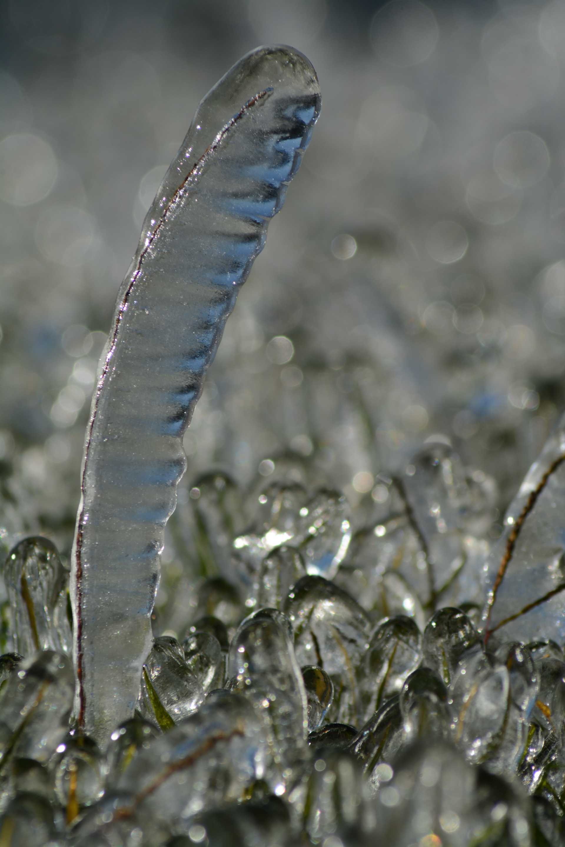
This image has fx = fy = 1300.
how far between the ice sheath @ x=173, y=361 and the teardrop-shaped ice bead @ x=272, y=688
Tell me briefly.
About 0.044 m apart.
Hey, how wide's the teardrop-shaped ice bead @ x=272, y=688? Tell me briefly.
Maybe 0.009 m.
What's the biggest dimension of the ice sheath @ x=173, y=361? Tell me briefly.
around 0.091 m
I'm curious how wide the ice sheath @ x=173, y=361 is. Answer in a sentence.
I'd put it at 0.013 m.
